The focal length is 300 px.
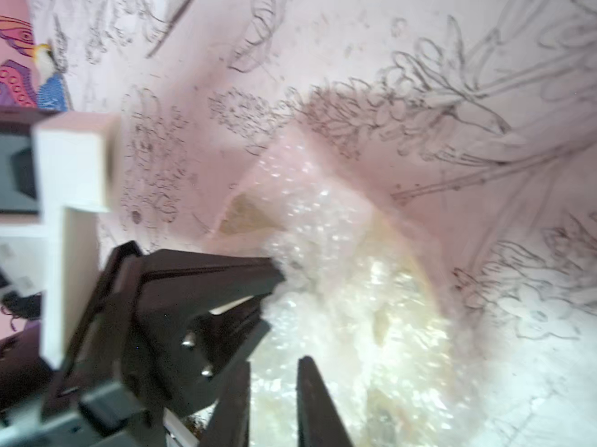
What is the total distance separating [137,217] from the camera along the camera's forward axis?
327mm

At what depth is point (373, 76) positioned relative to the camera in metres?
0.140

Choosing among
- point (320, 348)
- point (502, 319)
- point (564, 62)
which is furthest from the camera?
point (320, 348)

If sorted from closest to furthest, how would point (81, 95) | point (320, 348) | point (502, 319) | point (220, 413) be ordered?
point (220, 413) → point (502, 319) → point (320, 348) → point (81, 95)

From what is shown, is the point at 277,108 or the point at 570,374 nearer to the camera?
the point at 570,374

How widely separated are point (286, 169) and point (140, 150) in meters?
0.208

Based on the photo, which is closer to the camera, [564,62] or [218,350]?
[564,62]

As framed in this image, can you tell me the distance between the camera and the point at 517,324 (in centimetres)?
12.6

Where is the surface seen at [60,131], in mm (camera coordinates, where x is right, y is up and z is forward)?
(-77, 28, 91)

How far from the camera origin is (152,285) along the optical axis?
0.135 meters

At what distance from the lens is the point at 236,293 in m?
0.144

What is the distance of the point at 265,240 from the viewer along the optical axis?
0.527 ft

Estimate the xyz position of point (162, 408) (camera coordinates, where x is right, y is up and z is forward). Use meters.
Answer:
(-0.062, -0.078, 0.138)

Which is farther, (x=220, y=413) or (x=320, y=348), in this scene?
(x=320, y=348)

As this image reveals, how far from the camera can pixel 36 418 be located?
12.5 cm

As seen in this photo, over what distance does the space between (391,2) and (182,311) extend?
15.3cm

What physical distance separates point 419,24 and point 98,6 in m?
0.351

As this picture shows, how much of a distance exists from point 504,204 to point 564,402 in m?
0.069

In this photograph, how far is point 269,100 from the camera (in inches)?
7.07

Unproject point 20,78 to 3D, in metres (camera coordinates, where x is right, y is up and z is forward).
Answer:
(-0.526, 0.256, 0.518)

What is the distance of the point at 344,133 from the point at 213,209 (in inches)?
4.92

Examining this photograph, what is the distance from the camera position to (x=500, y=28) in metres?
0.110

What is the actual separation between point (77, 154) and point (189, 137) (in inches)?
5.95
